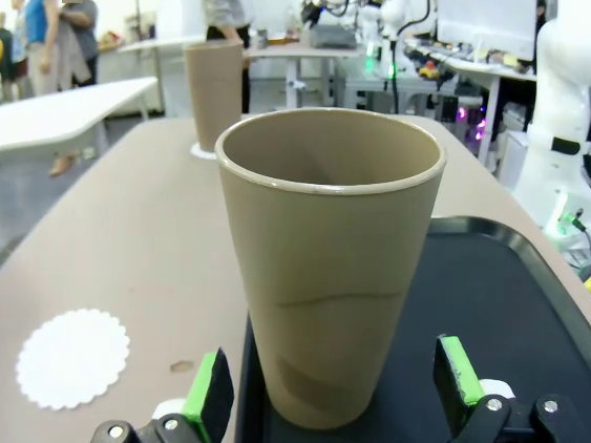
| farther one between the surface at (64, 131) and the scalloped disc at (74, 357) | the surface at (64, 131) |
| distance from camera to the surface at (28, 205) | 228.3 centimetres |
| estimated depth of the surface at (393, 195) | 10.9 centimetres |
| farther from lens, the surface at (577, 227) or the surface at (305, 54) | the surface at (305, 54) |
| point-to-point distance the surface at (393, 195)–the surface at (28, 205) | 291.8 centimetres |
